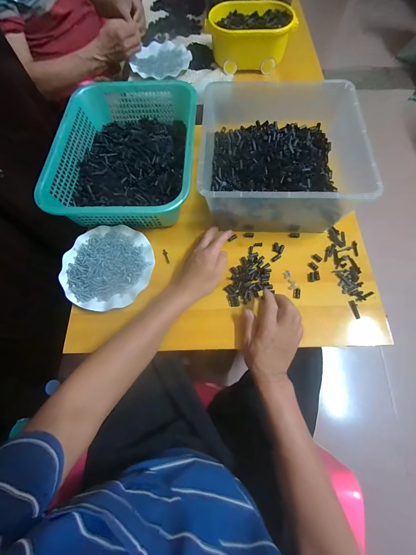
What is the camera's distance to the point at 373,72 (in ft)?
5.101

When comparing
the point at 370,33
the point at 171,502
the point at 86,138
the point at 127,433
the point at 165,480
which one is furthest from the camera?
the point at 370,33

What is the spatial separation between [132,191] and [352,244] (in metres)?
0.482

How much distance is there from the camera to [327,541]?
288 millimetres

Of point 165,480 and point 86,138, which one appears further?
point 86,138

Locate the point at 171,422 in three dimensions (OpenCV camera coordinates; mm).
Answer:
(-70, 273, 457)

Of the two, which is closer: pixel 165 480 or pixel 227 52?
pixel 165 480

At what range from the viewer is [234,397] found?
0.528 m

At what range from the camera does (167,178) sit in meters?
0.532

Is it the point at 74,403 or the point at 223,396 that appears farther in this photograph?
the point at 223,396

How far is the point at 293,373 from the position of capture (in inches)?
20.06

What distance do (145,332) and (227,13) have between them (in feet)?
3.050

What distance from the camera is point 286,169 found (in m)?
0.515

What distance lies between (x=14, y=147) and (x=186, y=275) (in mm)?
608

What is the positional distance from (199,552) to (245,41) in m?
1.032

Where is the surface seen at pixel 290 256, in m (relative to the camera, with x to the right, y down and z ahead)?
(0.171, -0.043, 0.502)

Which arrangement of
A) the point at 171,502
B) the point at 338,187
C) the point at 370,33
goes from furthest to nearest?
the point at 370,33
the point at 338,187
the point at 171,502

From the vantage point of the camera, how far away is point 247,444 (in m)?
0.465

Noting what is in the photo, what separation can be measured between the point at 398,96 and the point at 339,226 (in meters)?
1.649

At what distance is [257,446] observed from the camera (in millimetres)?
456

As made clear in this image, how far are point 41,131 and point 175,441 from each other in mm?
878

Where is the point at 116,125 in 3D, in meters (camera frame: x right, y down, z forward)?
(-0.244, -0.405, 0.648)

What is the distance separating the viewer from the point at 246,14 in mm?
715
